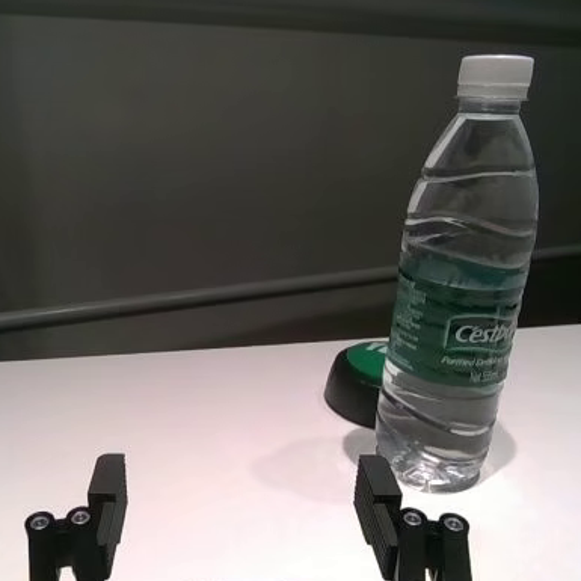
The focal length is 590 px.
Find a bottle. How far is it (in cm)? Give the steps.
Location: (473, 210)
Edge pixels: (418, 487), (504, 57)
Size in pixels = sqrt((504 - 418)^2 + (487 - 57)^2) = 439 px
True size ≈ 21.5 cm
Depth = focal length * true size / size in pixels = 590 * 21.5 / 439 = 28.9 cm
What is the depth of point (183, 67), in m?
0.83
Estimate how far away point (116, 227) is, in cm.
87.9
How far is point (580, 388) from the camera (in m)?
0.43
